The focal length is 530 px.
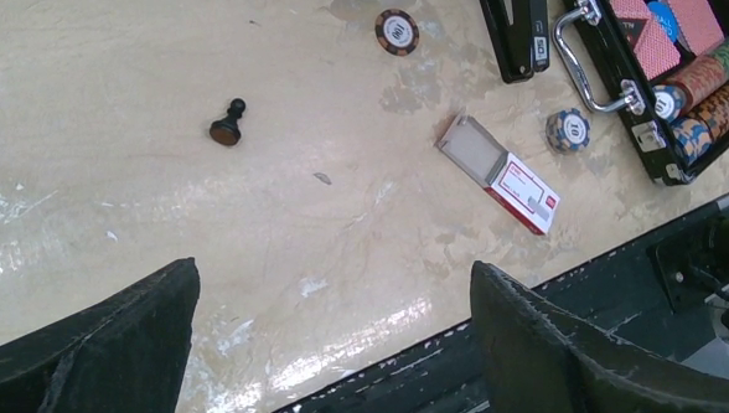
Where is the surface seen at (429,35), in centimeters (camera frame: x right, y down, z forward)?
(5.5, -14.6, 44.8)

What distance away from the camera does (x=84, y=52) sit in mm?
335

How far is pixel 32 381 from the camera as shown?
0.07m

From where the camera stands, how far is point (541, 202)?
0.46 m

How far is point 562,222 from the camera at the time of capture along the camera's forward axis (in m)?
0.49

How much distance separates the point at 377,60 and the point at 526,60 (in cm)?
13.1

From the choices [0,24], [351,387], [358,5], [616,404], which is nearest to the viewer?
[616,404]

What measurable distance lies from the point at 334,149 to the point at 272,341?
14.5 cm

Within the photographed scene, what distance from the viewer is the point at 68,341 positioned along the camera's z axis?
3.47 inches

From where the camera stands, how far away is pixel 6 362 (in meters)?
0.08

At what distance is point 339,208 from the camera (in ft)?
1.30

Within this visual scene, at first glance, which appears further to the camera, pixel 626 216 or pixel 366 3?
pixel 626 216

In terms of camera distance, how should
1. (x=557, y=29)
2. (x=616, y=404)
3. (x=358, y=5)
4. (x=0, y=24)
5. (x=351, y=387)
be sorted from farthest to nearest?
(x=557, y=29) → (x=358, y=5) → (x=351, y=387) → (x=0, y=24) → (x=616, y=404)

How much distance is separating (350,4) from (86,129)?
0.22m

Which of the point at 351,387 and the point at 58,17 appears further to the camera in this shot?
the point at 351,387

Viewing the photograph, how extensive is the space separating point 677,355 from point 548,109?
26.7 cm

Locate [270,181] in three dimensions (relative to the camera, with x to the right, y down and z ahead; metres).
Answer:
(-0.066, -0.018, 0.377)

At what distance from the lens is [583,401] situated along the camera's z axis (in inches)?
3.04

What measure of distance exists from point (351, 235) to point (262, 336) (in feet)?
0.32

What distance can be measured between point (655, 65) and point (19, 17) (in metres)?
0.54

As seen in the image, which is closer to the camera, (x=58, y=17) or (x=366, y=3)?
(x=58, y=17)

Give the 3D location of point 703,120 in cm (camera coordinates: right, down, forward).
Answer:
(33.9, -8.5, 52.5)

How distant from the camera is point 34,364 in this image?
0.08 meters
